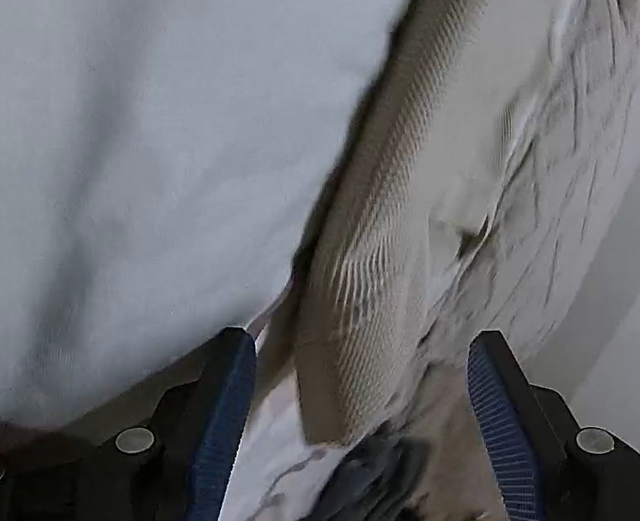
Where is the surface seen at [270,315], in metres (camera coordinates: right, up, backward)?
(-0.013, -0.015, -0.140)

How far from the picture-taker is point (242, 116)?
0.267 feet

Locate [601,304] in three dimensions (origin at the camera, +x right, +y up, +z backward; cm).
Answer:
(69.7, -12.5, -115.8)

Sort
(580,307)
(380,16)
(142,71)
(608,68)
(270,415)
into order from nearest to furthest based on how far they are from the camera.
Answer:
(142,71), (380,16), (270,415), (608,68), (580,307)

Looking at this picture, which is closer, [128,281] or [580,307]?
[128,281]

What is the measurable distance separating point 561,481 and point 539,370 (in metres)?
1.329

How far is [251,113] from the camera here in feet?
0.275

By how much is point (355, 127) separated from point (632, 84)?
77.6 cm

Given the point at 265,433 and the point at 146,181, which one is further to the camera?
the point at 265,433

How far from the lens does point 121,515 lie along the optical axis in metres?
0.065

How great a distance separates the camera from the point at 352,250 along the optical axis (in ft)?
0.435

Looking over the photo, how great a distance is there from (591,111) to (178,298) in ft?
2.466

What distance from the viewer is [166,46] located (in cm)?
5.8

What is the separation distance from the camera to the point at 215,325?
113 millimetres

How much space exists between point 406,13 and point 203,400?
99 mm

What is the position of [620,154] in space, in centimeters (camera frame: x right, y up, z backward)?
(50.2, 16.8, -75.0)

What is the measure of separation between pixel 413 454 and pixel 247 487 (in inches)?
19.82

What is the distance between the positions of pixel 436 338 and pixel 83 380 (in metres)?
0.728

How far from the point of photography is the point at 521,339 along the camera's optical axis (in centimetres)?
86.0

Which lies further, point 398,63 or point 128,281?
point 398,63

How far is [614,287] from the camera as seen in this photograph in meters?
1.135

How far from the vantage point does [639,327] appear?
1.124 metres

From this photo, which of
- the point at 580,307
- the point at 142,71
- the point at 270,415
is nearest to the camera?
the point at 142,71
